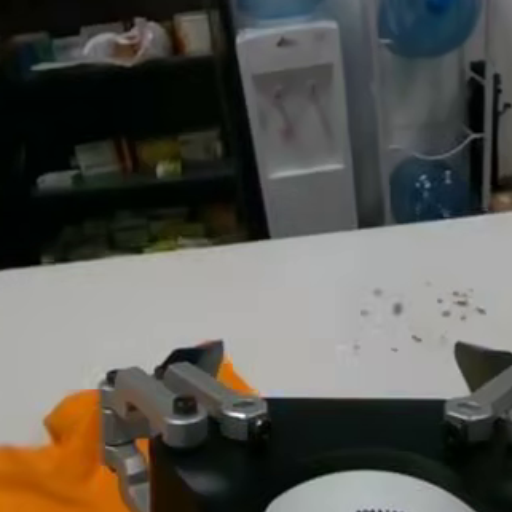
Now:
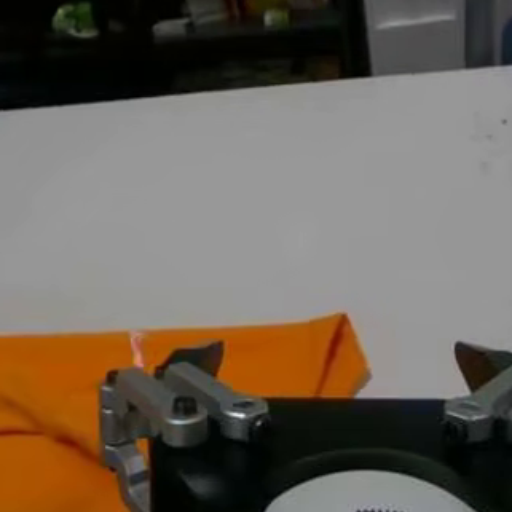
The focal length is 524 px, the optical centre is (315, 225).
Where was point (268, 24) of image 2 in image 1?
[161, 175]
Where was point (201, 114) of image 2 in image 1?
[43, 291]
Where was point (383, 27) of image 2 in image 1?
[277, 177]
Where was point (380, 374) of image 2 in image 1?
out of view
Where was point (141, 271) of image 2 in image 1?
out of view
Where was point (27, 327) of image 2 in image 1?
out of view
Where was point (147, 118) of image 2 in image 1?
out of view
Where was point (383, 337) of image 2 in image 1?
out of view
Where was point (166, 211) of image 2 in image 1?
out of view
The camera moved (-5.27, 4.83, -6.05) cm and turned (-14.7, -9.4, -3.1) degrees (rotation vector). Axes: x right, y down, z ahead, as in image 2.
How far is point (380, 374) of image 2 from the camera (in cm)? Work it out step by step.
Match in image 1: out of view, so can't triangulate
Depth ~ 33.6 cm
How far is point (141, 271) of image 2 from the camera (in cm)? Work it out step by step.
Match in image 1: out of view, so can't triangulate
Depth ~ 45.0 cm
